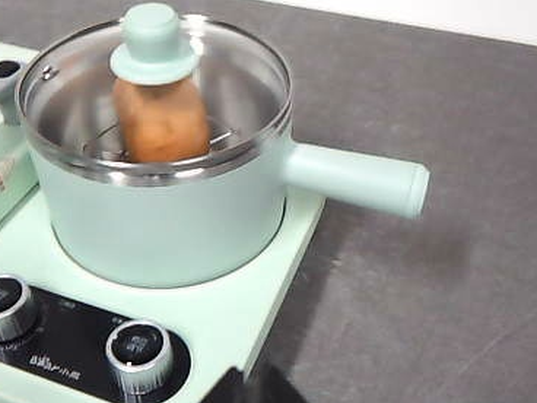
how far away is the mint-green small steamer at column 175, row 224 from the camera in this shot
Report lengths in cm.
35.2 cm
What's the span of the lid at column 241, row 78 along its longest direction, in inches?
6.0 in
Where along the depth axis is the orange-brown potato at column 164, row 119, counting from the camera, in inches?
14.7 in
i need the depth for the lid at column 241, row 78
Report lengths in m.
0.415 m
